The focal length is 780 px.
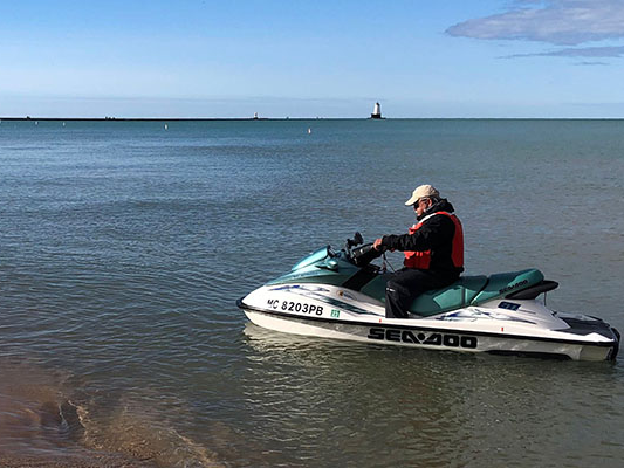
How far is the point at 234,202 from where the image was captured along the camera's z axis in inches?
898

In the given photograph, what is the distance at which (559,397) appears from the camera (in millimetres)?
6896

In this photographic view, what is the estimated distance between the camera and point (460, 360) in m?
7.77

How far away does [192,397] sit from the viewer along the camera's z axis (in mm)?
6838

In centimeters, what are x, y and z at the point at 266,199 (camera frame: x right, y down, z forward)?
(-139, -105, 2374)

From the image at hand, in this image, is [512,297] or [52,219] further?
[52,219]

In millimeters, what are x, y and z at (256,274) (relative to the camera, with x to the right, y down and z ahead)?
(-839, 616, 11874)

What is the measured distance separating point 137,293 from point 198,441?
4.99 m

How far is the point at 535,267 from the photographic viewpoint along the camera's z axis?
1237 cm

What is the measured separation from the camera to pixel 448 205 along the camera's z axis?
774cm

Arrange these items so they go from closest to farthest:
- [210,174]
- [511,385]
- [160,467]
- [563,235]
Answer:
1. [160,467]
2. [511,385]
3. [563,235]
4. [210,174]

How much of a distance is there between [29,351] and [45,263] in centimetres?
483

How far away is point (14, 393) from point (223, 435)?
80.0 inches

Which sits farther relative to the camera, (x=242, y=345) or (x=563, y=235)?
(x=563, y=235)

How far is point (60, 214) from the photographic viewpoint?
19.4 meters

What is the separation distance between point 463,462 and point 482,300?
2.36m

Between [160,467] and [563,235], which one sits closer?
[160,467]

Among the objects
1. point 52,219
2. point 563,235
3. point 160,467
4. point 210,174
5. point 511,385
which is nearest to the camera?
point 160,467

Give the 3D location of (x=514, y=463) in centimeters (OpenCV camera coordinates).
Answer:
(147, 167, 561)

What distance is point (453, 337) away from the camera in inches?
306

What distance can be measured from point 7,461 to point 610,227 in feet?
47.4

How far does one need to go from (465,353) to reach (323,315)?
150cm

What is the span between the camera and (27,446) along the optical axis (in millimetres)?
5615
